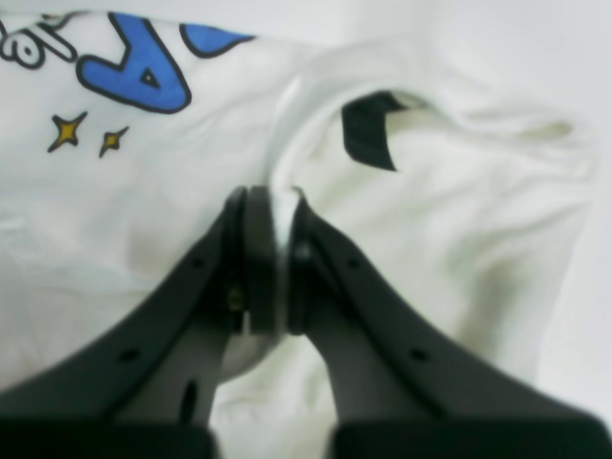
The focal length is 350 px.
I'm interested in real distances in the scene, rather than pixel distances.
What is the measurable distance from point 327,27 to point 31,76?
0.606ft

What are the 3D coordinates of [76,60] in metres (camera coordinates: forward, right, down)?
(0.203, -0.141, -0.104)

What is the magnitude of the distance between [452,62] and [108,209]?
0.633ft

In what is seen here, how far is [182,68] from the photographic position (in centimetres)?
19.6

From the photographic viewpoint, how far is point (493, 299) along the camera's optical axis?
0.16m

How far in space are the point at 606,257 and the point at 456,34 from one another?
5.01 inches

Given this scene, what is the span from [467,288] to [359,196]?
2.34 inches

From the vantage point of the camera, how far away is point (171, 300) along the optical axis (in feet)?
0.23

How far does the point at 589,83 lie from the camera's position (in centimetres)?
17.6

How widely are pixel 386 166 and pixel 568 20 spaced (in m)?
0.12

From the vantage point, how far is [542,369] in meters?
0.16

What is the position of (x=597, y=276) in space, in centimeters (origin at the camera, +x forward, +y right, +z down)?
(16.1, 12.6, 2.0)

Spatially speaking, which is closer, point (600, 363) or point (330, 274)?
point (330, 274)

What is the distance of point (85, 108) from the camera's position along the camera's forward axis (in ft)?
0.65

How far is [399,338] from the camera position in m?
0.06

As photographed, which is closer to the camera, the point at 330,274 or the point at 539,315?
the point at 330,274

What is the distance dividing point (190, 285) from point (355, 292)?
3.5 centimetres

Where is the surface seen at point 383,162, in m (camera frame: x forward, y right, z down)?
(0.160, 0.034, -0.030)

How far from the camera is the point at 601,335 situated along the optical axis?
15.8cm

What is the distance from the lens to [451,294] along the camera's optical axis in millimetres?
153

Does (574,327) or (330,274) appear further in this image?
(574,327)
